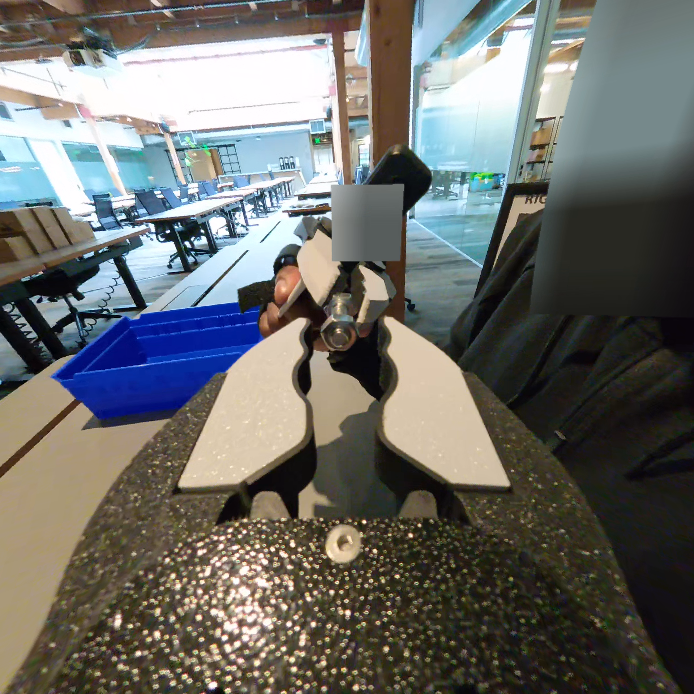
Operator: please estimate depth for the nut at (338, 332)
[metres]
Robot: Estimated at 0.139 metres.
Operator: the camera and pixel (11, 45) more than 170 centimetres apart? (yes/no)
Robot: Yes.
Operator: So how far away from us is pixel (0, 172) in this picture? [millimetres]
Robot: 4439 millimetres.
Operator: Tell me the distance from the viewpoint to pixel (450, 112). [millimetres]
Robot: 3683 millimetres from the camera.
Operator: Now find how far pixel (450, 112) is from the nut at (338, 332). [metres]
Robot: It's about 4.797 metres.
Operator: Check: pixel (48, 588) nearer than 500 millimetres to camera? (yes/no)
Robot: Yes.
